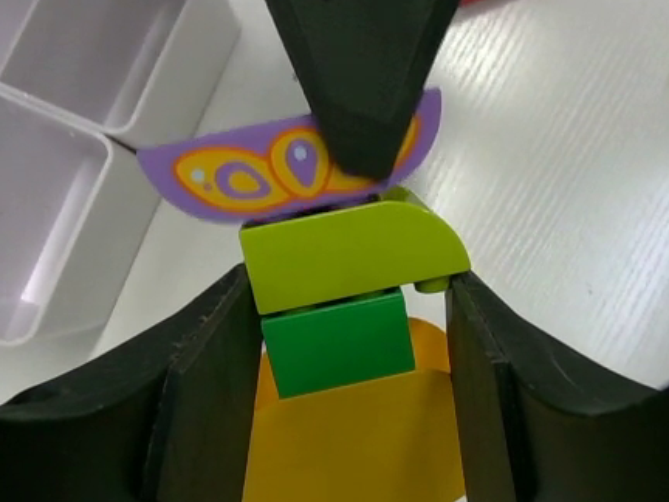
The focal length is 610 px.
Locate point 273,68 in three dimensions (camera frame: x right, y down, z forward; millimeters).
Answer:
(-33, -100, 330)

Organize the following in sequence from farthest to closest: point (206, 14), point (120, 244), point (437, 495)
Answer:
point (120, 244) → point (206, 14) → point (437, 495)

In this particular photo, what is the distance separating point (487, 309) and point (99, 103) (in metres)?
0.28

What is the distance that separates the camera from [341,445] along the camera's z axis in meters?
0.14

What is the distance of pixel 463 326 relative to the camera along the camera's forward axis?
0.378 ft

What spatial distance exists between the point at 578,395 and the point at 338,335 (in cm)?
7.0

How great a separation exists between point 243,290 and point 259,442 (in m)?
0.04

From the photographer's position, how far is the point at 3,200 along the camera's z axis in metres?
0.28

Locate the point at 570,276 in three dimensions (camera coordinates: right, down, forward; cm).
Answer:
(12.4, 1.3, 31.0)

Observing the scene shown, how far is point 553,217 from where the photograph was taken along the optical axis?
31.2 cm

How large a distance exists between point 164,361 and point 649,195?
0.964 ft

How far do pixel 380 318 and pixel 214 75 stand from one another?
0.23 meters

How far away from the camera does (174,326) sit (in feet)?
0.36

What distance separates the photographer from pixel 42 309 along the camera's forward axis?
0.857 feet

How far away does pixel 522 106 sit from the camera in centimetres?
31.7

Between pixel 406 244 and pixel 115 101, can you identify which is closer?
pixel 406 244

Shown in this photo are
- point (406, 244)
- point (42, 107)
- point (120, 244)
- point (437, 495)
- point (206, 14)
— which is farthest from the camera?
point (120, 244)

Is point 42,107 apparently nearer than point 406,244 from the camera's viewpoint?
No

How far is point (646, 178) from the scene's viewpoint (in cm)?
31.0

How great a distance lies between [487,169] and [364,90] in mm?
215

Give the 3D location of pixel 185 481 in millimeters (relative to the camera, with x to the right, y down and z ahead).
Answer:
(-22, 33, 93)

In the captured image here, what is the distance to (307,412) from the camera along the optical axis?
141 mm

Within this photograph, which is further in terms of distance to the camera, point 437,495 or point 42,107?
point 42,107
